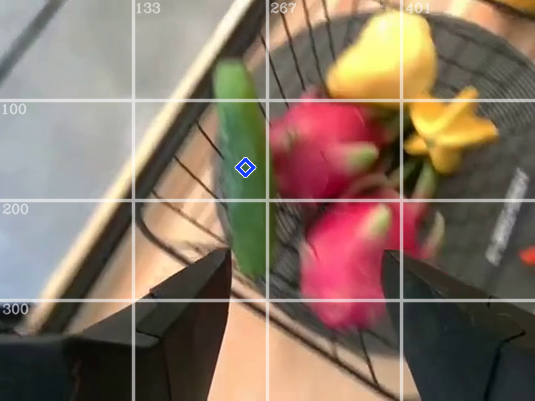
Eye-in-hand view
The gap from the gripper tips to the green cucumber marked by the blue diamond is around 17.1 centimeters.
